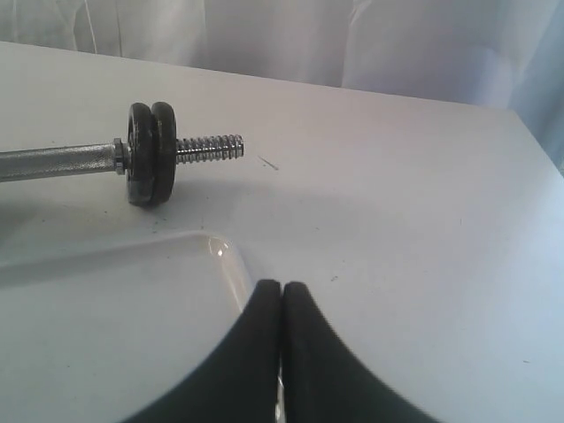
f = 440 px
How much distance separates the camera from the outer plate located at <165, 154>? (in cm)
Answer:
33.4
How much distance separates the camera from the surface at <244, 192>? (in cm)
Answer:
42.4
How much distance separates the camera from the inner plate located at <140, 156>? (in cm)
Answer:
32.9
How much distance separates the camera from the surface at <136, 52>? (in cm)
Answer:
71.7
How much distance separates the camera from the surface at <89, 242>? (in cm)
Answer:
36.2
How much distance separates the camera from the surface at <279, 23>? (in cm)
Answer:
65.1
